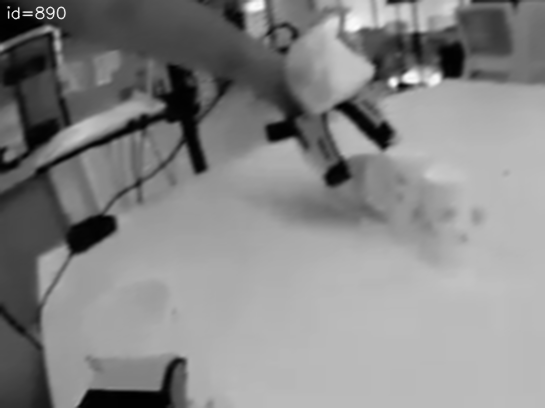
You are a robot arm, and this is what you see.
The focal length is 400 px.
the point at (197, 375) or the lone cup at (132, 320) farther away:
the point at (197, 375)
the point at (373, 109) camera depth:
0.427 metres
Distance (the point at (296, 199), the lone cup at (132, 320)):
0.351 metres
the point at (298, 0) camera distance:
5.631 metres
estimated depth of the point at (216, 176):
0.722 metres
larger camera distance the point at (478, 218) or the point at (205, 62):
the point at (205, 62)
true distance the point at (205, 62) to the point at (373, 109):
0.195 metres
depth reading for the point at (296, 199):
0.541 metres
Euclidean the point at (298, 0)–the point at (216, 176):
5.813 metres
